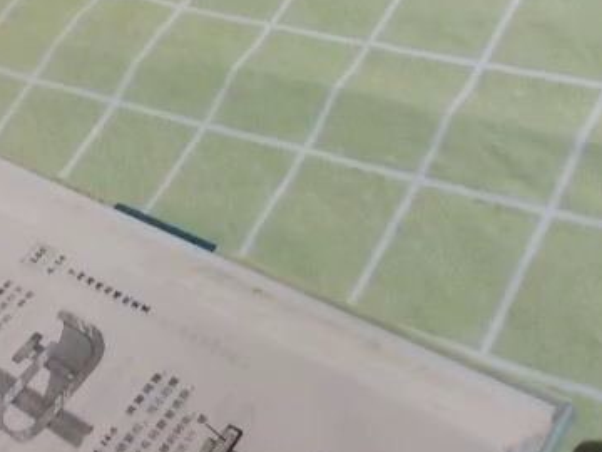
How much greater is the camera distance to pixel (464,94) than to pixel (465,305) (centimetres)? Digits only.
4.6
the depth at pixel (321,245) (centimetres)? Digits only.
30.3
Please compute the straight-line distance between pixel (321,245) and pixel (176,385). [centimetres] Digits only.
6.4
Is pixel (176,385) more remote from the camera than pixel (42,39)? Write 1 for yes and 0 for no.
0
What is the true 3D distance from pixel (116,62) to pixel (465,305) (centimetres)? Digits only.
17.2
Compute the depth of pixel (487,354) in camera coordinates. [centimetres] Digits only.
26.9
Camera distance of pixel (116,62) (centimetres)? Digits only.
37.8
